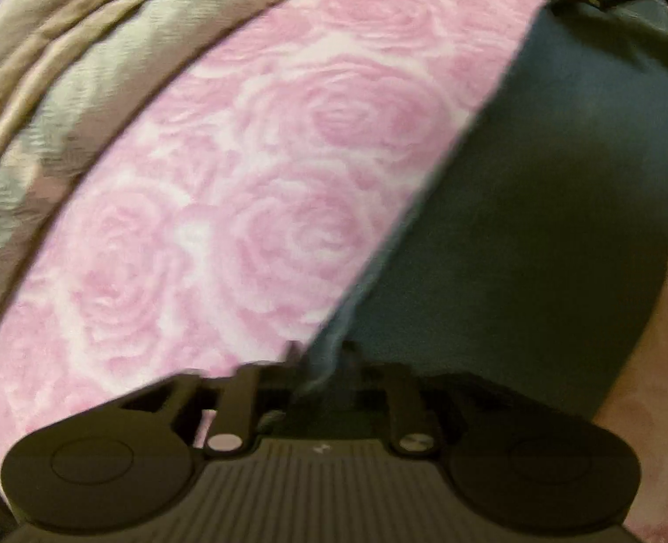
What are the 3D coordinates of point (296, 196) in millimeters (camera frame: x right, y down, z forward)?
(-22, -44, 188)

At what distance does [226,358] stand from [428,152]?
168mm

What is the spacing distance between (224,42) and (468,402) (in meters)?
0.33

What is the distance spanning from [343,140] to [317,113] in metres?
0.03

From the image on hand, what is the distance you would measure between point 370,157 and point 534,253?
11.1 centimetres

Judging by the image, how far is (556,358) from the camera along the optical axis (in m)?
0.14

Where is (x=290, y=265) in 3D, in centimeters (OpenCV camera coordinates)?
(-2.4, -0.3, 17.8)

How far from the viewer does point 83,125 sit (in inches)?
7.56

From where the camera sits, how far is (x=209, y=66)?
0.24m

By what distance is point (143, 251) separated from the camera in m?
0.20

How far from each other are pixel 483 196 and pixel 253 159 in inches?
5.65

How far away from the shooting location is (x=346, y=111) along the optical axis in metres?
0.20

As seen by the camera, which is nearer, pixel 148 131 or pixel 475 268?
pixel 475 268

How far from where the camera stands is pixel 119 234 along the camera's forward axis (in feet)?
0.67

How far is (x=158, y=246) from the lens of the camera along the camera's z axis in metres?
0.20

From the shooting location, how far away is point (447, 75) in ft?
0.65

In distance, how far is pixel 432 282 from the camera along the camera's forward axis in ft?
0.53

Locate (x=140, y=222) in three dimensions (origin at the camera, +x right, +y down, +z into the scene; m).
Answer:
(-0.138, -0.035, 0.203)

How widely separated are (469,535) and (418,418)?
0.115 feet
